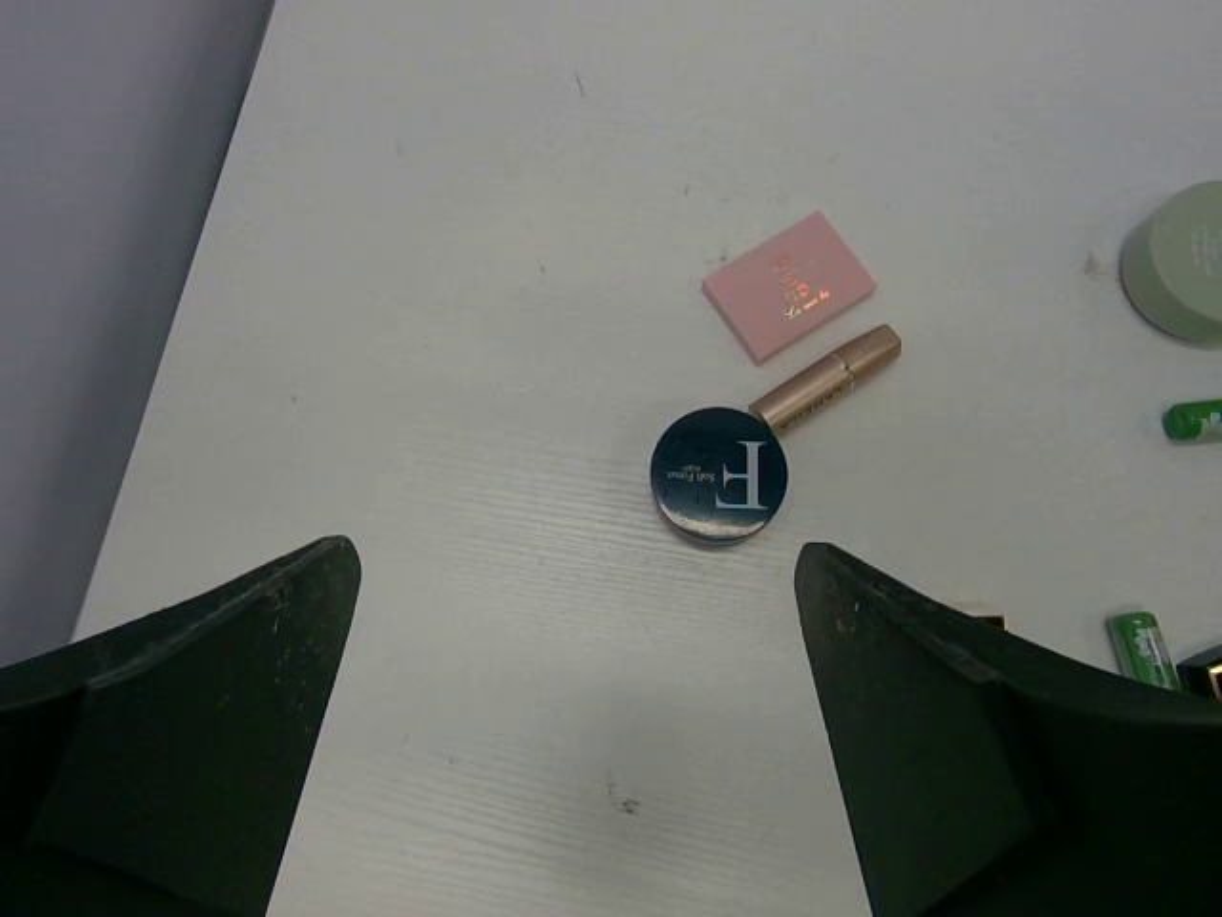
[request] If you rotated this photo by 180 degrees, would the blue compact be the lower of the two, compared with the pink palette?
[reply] no
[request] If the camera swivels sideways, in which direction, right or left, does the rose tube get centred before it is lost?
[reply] right
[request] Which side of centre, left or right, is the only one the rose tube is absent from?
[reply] left
